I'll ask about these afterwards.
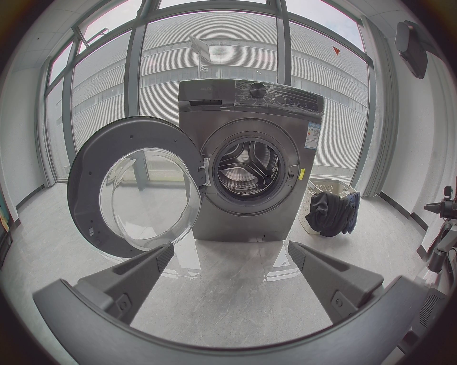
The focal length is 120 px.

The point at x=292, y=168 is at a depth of 51.0 centimetres.
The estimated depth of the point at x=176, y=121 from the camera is 109.1 centimetres.
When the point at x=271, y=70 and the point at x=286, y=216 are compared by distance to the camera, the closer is the point at x=286, y=216.
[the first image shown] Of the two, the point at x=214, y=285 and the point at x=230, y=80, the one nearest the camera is the point at x=230, y=80.
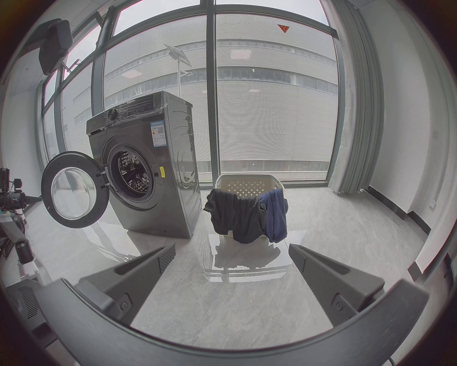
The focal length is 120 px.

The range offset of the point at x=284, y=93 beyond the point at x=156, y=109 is 60.7 centimetres.
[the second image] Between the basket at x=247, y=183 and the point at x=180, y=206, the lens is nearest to the point at x=180, y=206.
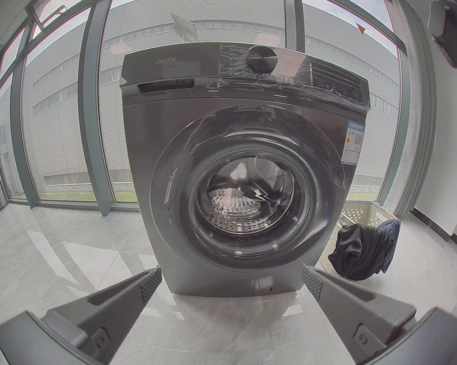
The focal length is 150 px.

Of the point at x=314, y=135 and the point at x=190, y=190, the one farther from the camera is the point at x=190, y=190.
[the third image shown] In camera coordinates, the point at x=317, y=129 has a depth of 25.8 centimetres.
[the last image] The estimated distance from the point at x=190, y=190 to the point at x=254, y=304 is 55.5 centimetres.
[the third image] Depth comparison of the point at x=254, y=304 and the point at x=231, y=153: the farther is the point at x=254, y=304.
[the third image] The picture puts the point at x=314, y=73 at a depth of 24.5 centimetres.
